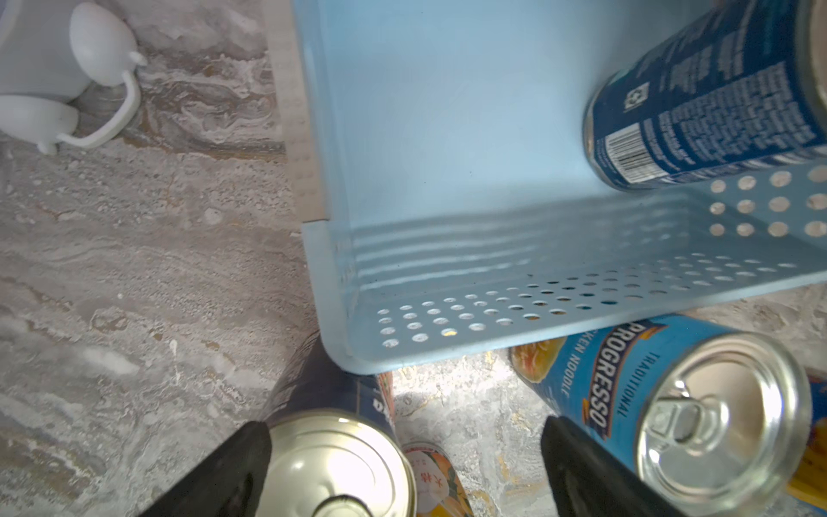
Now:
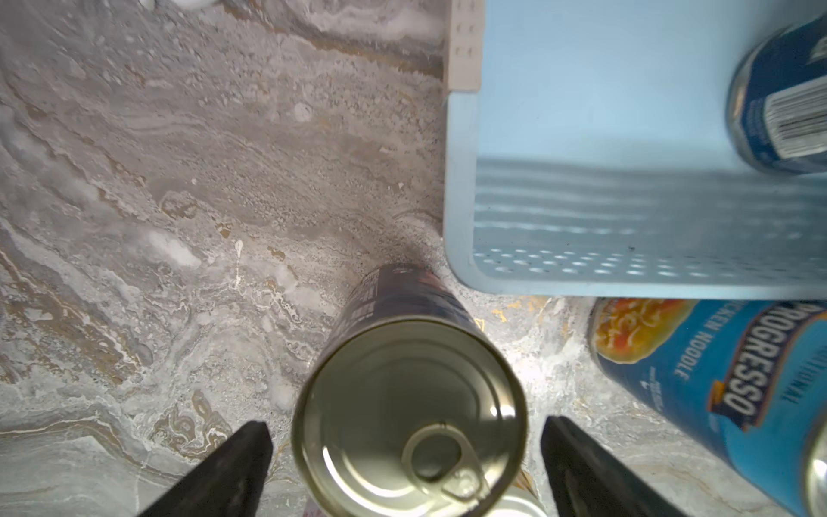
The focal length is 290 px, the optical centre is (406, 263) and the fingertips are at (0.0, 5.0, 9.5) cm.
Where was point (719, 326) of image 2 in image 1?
[583, 348]
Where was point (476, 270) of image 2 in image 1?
[356, 358]
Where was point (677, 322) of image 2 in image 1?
[559, 346]
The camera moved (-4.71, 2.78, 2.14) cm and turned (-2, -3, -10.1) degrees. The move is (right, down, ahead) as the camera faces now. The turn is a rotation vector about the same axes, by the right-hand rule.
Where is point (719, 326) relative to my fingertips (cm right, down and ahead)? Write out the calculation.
Same point in image 1: (583, 348)
Lens distortion: small
With the camera's turn undone = (583, 348) rotated by (2, 3, 10.1) degrees = (585, 371)
Shift in x = 585 − 719 = -134 px
Pixels from centre = 585 − 406 = 179 px
Depth = (focal length × move right − pixels from centre × move ahead) ÷ shift = (290 × (-4.71) − 179 × 2.14) ÷ (-134) = (-1365.9 − 383.06) ÷ (-134) = -1748.96 ÷ (-134) = 13.1 cm
Right of the camera ≈ 14.2 cm
Down from the camera ≈ 2.6 cm
Offset = (right, down, depth) − fingertips = (14.2, 2.6, 13.1) − (0.0, 5.0, 9.5) = (14.2, -2.4, 3.6) cm
Would closing now pinch that exact spot? no
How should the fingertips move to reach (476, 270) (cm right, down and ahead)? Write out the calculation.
Same point in image 1: (356, 358)
Lens distortion: small
With the camera's turn undone = (356, 358) rotated by (2, 3, 10.1) degrees = (357, 337)
Shift in x = 357 − 476 = -119 px
Pixels from centre = 357 − 406 = -49 px
Depth = (focal length × move right − pixels from centre × move ahead) ÷ shift = (290 × (-4.71) − (-49) × 2.14) ÷ (-119) = (-1365.9 − (-104.86)) ÷ (-119) = -1261.04 ÷ (-119) = 10.6 cm
Right of the camera = (x − centre x) × depth ÷ focal length = (476 − 406) × 10.6 ÷ 290 = 2.6 cm
Down from the camera = (y − centre y) × depth ÷ focal length = (270 − 263) × 10.6 ÷ 290 = 0.3 cm
Offset = (right, down, depth) − fingertips = (2.6, 0.3, 10.6) − (0.0, 5.0, 9.5) = (2.6, -4.7, 1.1) cm
Would closing now pinch that exact spot? no
